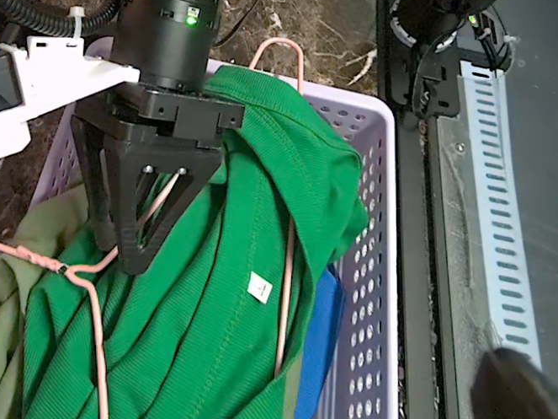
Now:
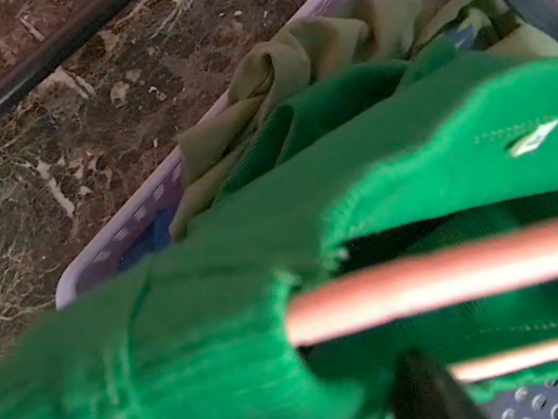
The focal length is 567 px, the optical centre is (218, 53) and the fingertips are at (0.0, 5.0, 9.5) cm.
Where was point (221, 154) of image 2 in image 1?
[7, 359]
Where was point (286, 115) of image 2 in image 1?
[43, 297]
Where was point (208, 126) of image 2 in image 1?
out of view
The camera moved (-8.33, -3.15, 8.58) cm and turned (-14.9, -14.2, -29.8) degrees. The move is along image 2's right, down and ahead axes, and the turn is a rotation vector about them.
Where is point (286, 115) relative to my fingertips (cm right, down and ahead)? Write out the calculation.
Same point in image 1: (43, 297)
Lens distortion: small
Corrected for the turn = (43, 297) rotated by (14.9, 14.2, 29.8) degrees = (138, 63)
Shift in x = 138 - 286 = -148 px
Pixels from centre = 138 - 218 = -80 px
Depth = (focal length × move right - pixels from centre × move ahead) / shift = (567 × (-8.33) - (-80) × 8.58) / (-148) = (-4723.11 - (-686.4)) / (-148) = -4036.71 / (-148) = 27.3 cm
Right of the camera ≈ 3.3 cm
Down from the camera ≈ 2.8 cm
From the fingertips = (right, down, depth) - fingertips = (3.3, 2.8, 27.3) - (0.0, 5.0, 9.5) = (3.3, -2.2, 17.8) cm
Between the fingers? no
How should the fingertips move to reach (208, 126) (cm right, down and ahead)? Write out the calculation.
Same point in image 1: out of view, so can't triangulate
Estimated depth ≈ 29.1 cm
Right of the camera ≈ -0.5 cm
Down from the camera ≈ 3.5 cm
From the fingertips = (right, down, depth) - fingertips = (-0.5, 3.5, 29.1) - (0.0, 5.0, 9.5) = (-0.5, -1.5, 19.6) cm
Between the fingers? no
